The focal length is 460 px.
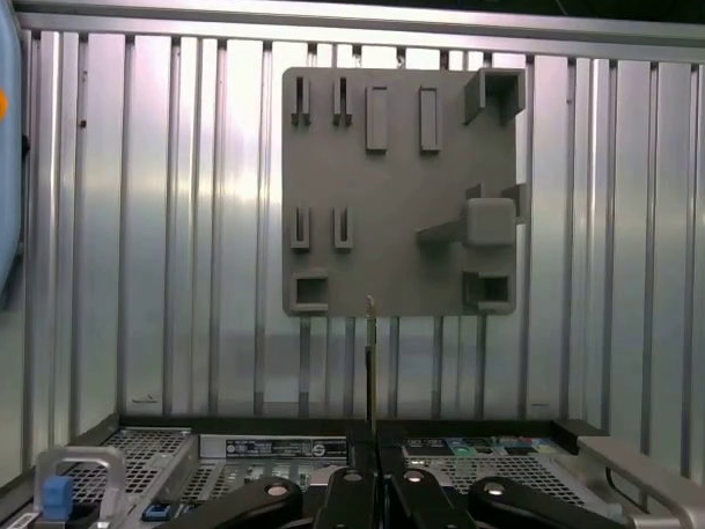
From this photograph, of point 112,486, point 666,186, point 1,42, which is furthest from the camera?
point 666,186

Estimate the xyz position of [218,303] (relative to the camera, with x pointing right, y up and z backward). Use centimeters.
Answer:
(-11.8, -3.5, -40.0)

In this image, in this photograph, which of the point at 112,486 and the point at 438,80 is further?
the point at 438,80

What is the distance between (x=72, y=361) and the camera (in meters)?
0.390

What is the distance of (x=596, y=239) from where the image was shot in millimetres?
425

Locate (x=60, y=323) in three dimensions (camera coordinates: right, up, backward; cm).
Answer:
(-25.3, -5.1, -39.0)

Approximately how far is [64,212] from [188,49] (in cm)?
17.9

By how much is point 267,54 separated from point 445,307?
10.83 inches

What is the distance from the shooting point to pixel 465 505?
10.9 cm

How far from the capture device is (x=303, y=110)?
1.236 ft

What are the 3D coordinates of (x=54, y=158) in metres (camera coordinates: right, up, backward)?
(-0.259, 0.093, -0.391)

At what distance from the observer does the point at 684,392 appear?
16.85 inches

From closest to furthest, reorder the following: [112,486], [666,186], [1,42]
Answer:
[112,486]
[1,42]
[666,186]

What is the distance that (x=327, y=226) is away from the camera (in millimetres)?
399

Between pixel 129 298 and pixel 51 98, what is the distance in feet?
0.608

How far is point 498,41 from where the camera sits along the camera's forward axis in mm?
420

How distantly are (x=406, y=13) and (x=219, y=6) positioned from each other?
0.167m

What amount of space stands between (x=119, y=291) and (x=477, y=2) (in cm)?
126.3

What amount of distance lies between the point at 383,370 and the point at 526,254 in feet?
0.550

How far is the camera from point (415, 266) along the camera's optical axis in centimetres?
40.6

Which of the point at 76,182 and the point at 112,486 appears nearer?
the point at 112,486

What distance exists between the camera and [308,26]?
1.365ft
